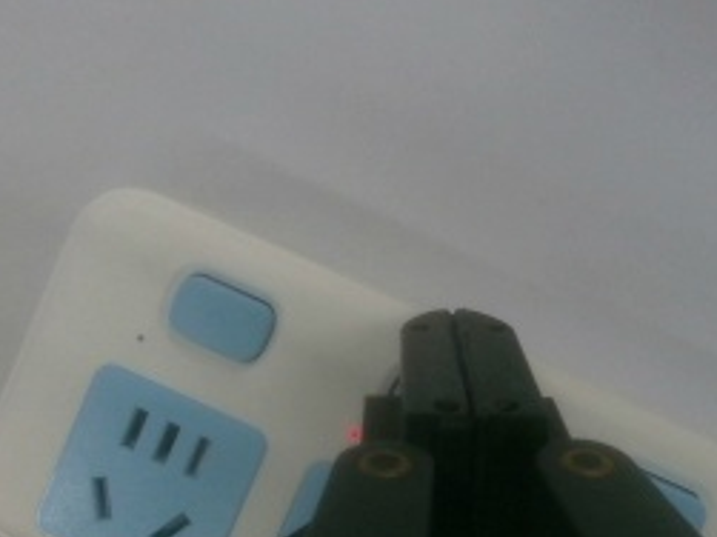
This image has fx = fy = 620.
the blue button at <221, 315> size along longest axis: 2 cm
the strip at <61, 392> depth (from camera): 11 cm
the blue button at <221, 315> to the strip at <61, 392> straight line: 3 cm
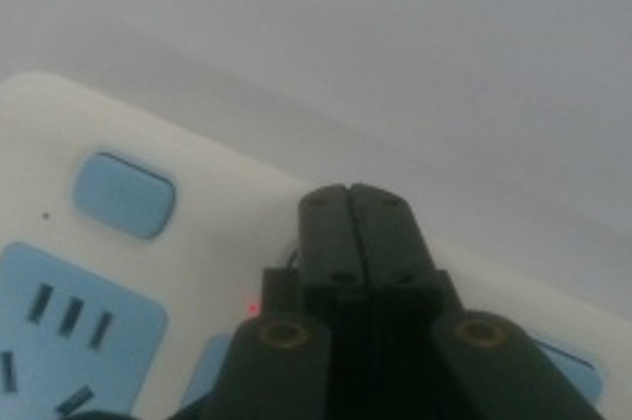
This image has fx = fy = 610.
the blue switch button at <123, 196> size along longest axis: 2 cm
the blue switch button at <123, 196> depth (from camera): 11 cm
